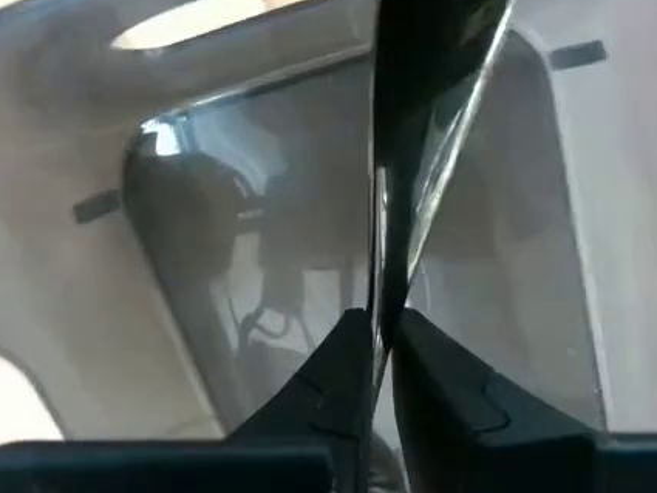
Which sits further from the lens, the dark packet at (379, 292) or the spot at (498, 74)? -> The spot at (498, 74).
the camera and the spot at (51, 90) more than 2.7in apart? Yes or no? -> Yes.
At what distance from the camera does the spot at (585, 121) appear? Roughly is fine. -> 6in.
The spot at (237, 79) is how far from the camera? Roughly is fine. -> 5in.
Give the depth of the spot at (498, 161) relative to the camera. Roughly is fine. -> 6in.
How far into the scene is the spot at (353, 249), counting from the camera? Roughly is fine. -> 6in.
